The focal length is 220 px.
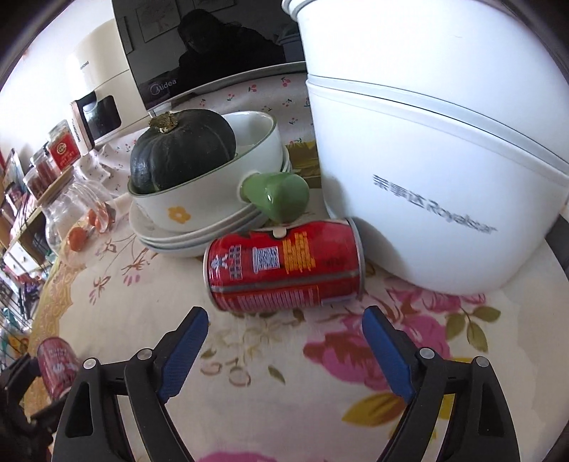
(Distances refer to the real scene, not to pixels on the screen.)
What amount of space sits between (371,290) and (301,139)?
0.801ft

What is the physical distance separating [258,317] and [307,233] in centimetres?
6.6

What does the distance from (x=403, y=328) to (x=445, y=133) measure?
11.2 cm

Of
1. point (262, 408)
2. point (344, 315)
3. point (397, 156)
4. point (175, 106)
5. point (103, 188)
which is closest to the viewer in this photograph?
point (397, 156)

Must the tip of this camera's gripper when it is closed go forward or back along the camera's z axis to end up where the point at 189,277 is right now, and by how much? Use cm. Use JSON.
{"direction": "forward", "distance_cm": 4.1}

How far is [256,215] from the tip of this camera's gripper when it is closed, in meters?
0.071

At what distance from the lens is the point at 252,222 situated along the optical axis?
0.159 m

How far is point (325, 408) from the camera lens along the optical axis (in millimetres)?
96

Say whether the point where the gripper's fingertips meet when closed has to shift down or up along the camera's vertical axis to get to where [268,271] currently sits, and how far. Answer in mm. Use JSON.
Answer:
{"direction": "up", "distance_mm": 26}

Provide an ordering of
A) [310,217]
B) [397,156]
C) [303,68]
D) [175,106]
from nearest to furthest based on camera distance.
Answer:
[397,156] → [310,217] → [303,68] → [175,106]

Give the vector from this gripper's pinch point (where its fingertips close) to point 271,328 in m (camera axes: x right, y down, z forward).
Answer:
(-0.010, 0.013, 0.005)

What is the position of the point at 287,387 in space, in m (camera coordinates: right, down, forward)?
(0.001, 0.079, 0.108)

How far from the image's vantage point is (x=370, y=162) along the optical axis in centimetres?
9.1

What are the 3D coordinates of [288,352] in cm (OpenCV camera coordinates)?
(0.1, 6.1, 12.2)

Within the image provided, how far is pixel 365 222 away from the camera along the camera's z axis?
0.386 ft

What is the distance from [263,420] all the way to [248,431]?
1.2 cm

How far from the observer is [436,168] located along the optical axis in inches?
2.63

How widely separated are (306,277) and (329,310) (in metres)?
0.042

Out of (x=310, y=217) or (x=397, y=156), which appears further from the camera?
(x=310, y=217)

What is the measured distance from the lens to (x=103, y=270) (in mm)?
201

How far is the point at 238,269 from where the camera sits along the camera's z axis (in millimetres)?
110

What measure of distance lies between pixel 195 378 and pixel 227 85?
12.84 inches

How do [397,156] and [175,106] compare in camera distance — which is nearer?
[397,156]

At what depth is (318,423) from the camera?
0.299 ft

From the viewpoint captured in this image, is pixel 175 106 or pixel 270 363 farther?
pixel 175 106

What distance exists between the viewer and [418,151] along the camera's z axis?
0.068m

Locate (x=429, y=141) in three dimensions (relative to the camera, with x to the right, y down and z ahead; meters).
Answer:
(0.054, -0.041, 0.062)
